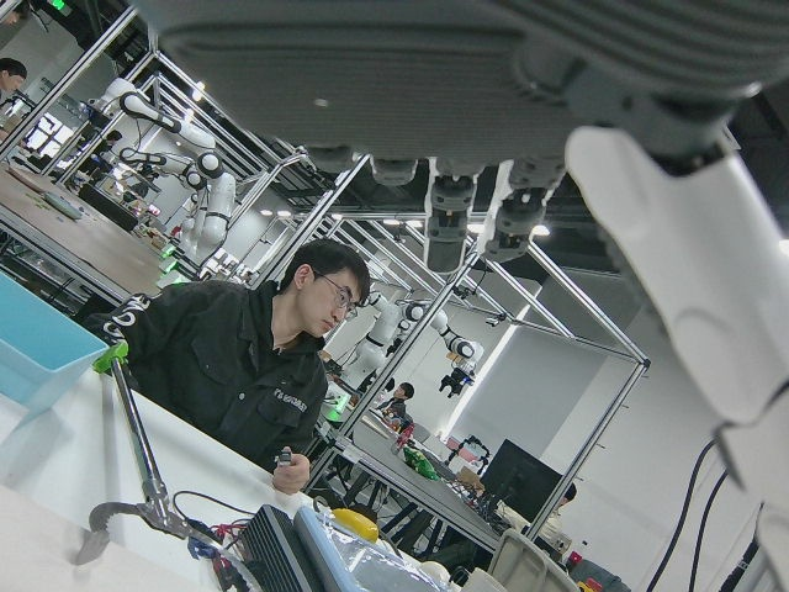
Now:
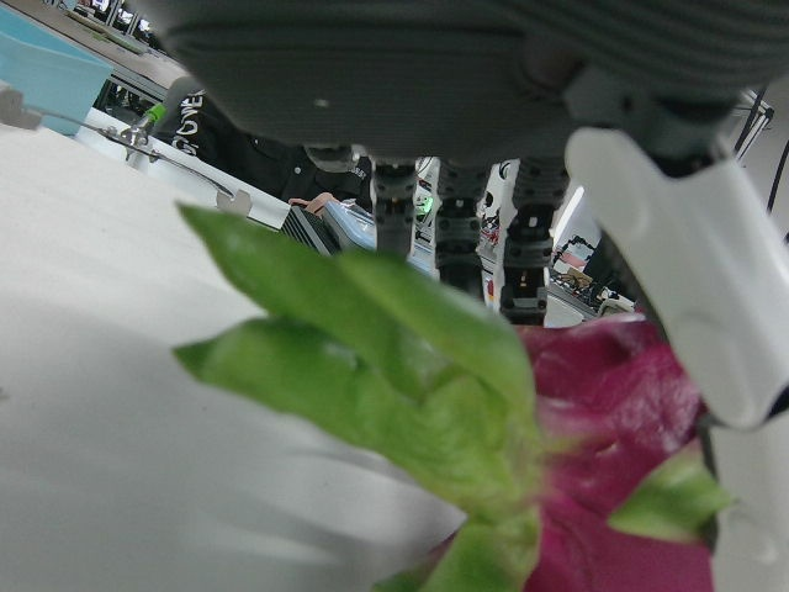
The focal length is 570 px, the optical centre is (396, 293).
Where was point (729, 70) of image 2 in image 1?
on the gripper
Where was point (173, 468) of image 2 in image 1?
out of view
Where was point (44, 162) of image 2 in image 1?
out of view
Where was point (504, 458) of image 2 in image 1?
out of view
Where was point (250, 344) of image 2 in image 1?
out of view
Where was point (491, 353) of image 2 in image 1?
out of view
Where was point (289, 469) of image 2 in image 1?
out of view
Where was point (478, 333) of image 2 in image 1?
out of view
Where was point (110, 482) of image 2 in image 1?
out of view
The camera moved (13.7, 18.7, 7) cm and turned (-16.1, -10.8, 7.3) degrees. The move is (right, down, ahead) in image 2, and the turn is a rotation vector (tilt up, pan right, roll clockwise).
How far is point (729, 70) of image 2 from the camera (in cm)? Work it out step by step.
In image 1: it moves with the camera, so can't triangulate
Depth ~ 6.7 cm
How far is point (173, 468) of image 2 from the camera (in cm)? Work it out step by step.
In image 1: out of view, so can't triangulate
Depth ~ 15.8 cm
